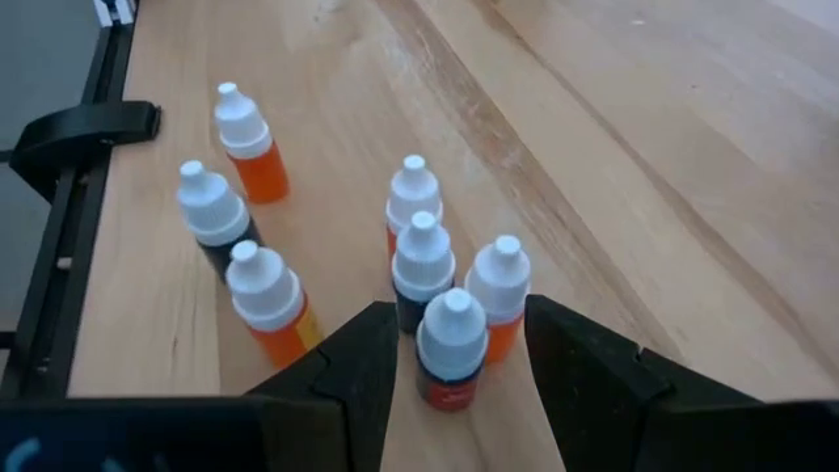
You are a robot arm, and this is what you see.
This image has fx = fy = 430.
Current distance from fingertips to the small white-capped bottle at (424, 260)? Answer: around 1.6 centimetres
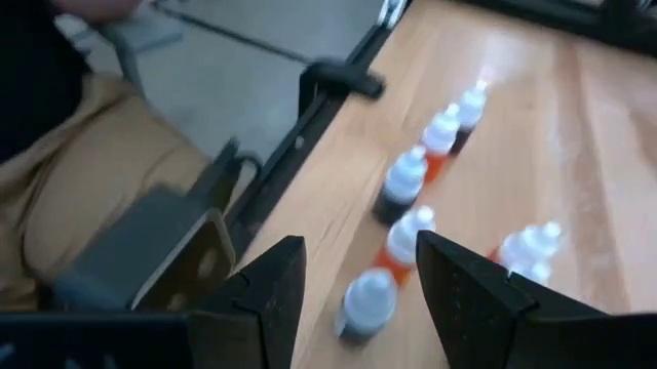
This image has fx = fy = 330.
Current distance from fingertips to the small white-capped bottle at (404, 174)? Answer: around 5.4 centimetres
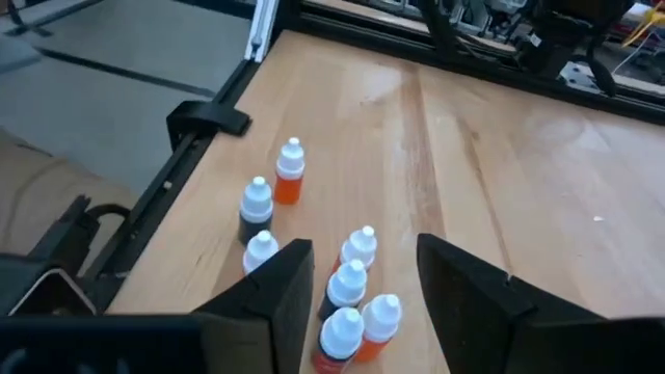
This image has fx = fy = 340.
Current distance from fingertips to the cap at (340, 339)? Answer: around 5.5 centimetres
